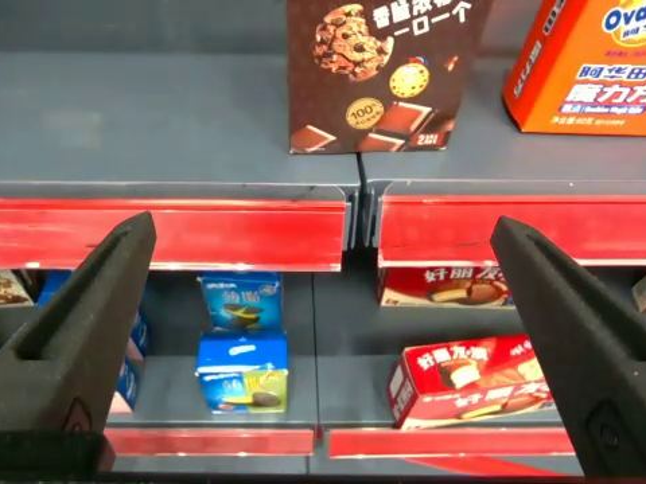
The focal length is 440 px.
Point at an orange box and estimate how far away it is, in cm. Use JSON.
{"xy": [618, 73], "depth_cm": 21.8}
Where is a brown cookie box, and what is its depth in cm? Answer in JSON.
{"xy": [380, 53], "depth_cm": 19.6}
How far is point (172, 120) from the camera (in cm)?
26.3
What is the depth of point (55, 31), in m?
0.33
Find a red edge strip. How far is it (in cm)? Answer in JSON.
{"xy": [133, 441], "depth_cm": 50.6}
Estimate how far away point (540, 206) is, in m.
0.22
